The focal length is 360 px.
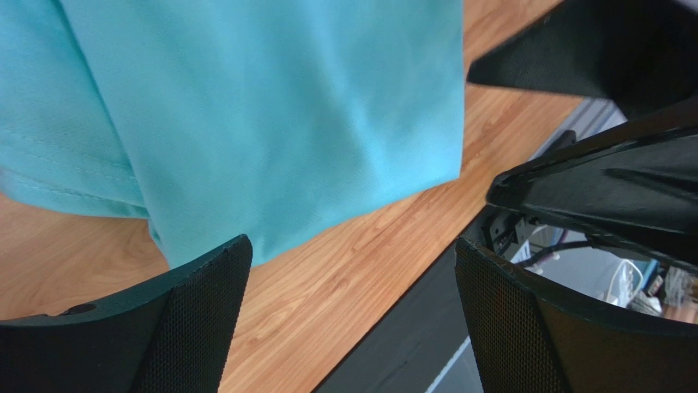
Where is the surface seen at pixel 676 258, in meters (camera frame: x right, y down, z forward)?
(0.098, 0.018, 0.107)

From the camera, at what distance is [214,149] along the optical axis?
0.617 ft

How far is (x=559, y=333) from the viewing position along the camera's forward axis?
0.073 m

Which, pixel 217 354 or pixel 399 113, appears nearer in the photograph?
pixel 217 354

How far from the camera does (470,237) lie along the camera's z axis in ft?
1.166

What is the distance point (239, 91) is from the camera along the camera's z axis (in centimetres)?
19.0

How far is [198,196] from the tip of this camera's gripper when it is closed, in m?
0.092

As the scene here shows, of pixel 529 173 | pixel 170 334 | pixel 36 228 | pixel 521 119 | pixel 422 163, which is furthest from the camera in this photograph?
pixel 521 119

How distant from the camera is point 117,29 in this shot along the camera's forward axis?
6.10 inches

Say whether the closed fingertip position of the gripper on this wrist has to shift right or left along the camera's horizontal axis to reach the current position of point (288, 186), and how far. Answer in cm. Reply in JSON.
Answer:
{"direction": "left", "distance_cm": 3.9}

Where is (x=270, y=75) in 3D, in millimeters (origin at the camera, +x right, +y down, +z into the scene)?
(-46, -69, 196)

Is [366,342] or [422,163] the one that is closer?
[422,163]

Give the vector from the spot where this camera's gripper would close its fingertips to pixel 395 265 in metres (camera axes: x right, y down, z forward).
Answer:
(0.036, 0.036, 0.148)

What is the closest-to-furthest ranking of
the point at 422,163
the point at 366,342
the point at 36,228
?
the point at 36,228, the point at 422,163, the point at 366,342

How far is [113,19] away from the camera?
0.503 feet

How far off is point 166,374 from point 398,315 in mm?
249

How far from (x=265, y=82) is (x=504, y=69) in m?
0.127

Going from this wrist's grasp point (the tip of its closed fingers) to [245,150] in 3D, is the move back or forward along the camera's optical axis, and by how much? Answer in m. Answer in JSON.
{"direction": "forward", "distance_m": 0.048}

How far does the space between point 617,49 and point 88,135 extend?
24.7 cm

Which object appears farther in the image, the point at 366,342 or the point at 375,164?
the point at 366,342

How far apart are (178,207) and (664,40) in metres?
0.245

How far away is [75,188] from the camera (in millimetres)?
157

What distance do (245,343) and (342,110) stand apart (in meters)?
0.159

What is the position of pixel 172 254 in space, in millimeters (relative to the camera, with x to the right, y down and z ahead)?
(-93, 28, 181)

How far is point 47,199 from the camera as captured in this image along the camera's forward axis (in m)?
0.151

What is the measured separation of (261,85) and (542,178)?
15.1 cm

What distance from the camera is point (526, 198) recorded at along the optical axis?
0.113 m
